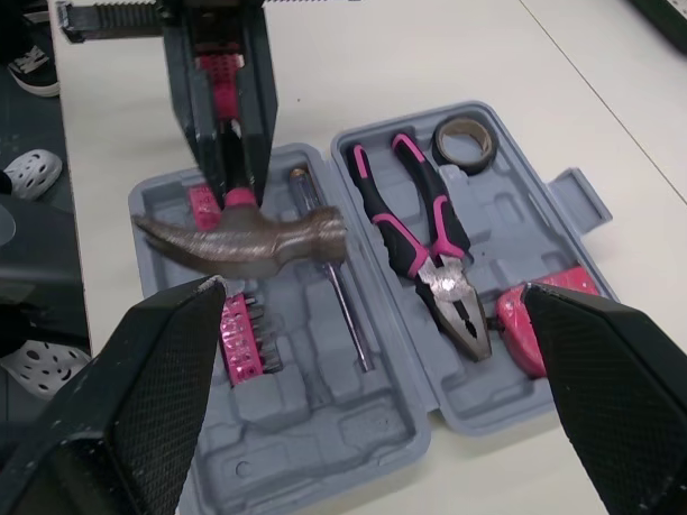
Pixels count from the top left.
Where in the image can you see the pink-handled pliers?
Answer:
(446, 279)
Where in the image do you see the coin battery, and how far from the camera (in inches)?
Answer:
Not in frame
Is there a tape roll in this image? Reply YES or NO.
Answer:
YES
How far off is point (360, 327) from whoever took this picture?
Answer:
9.2 inches
